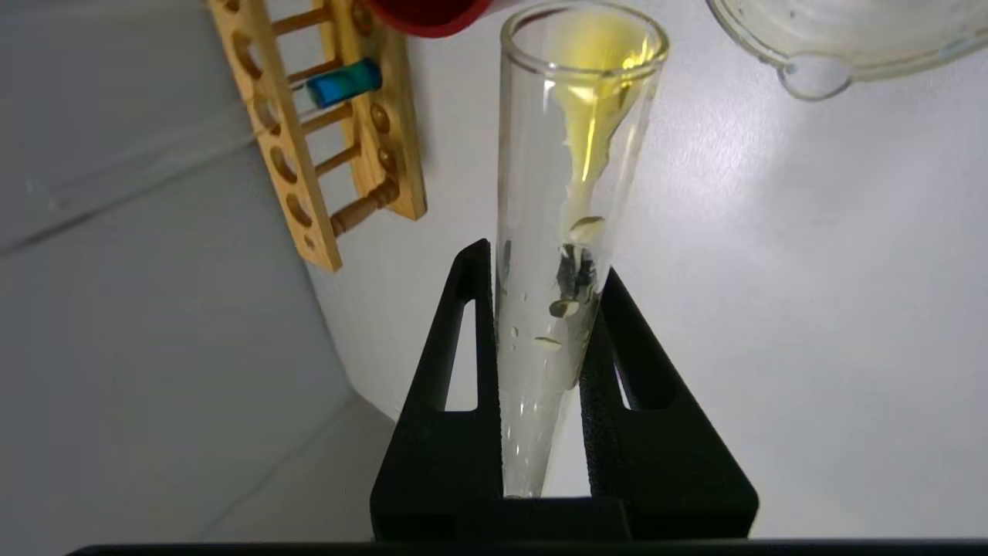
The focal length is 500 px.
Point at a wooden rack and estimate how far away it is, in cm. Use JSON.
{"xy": [375, 116], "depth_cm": 32.4}
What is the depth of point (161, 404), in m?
0.51
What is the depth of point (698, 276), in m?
0.25
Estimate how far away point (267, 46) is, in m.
0.23
